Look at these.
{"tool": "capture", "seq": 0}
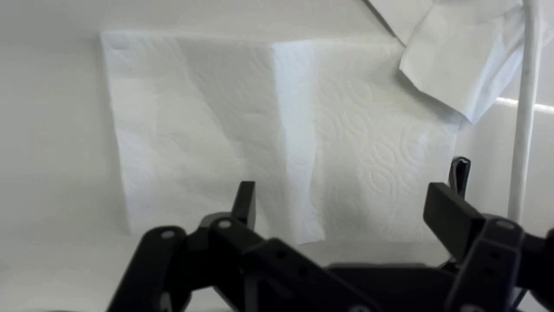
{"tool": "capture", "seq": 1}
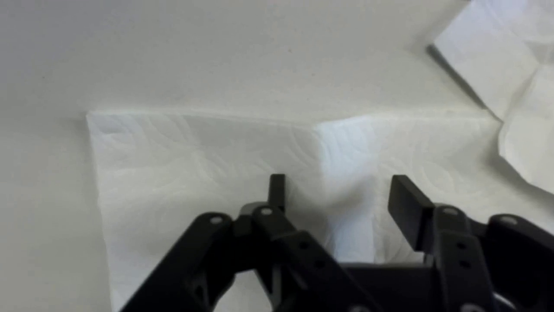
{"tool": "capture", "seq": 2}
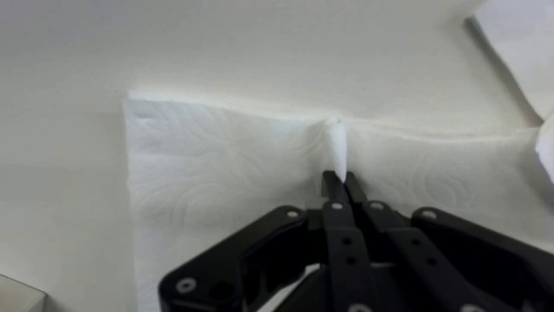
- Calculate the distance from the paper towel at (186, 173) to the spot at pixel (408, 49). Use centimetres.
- Approximately 13.0 cm
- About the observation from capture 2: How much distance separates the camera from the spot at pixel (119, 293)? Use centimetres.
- Approximately 22.4 cm
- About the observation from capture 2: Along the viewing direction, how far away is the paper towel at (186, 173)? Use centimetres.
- Approximately 17.7 cm
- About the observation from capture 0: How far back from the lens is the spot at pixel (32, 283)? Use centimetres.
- Approximately 31.2 cm
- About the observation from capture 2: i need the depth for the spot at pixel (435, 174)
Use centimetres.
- Approximately 16.3 cm
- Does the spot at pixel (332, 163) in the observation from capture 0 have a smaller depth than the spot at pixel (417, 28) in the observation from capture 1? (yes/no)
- No
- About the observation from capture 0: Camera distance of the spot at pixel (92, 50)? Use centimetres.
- Approximately 22.8 cm
